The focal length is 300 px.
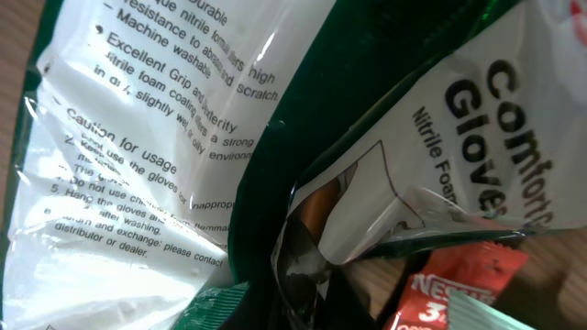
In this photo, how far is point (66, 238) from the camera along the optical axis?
0.083 metres

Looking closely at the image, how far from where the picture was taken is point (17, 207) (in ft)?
0.267

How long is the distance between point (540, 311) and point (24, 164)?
6.74 inches

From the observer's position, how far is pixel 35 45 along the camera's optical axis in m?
0.073

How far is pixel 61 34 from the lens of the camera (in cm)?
7.2

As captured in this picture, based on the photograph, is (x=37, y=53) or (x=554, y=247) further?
(x=554, y=247)

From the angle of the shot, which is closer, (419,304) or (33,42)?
(33,42)

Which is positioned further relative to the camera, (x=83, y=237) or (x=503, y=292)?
(x=503, y=292)

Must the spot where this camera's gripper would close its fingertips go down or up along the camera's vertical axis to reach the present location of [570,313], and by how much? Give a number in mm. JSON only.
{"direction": "down", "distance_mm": 19}

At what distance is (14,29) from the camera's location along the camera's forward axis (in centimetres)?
7.3

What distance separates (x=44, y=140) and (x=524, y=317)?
0.164 metres

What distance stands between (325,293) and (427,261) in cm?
4.2

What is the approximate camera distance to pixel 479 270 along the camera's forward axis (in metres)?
0.094

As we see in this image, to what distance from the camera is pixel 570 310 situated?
10.4cm

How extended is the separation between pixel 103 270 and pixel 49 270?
0.015m

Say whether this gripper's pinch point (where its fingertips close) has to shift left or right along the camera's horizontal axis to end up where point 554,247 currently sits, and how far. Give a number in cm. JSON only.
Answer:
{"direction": "right", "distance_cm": 8.5}

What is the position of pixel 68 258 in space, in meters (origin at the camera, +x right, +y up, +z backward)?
(-0.065, -0.027, -0.085)

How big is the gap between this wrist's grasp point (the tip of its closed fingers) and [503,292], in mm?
75

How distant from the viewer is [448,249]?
92 millimetres

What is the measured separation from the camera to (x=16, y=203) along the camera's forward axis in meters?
0.081

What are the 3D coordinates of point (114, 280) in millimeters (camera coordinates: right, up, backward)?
(-54, -34, -88)

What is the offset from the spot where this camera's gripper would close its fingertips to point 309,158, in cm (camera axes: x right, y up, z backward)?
(0.5, 3.6, 1.0)

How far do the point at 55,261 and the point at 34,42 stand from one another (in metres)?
0.060

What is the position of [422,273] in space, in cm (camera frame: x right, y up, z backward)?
(4.0, -3.4, -9.3)

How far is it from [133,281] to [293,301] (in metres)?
0.049
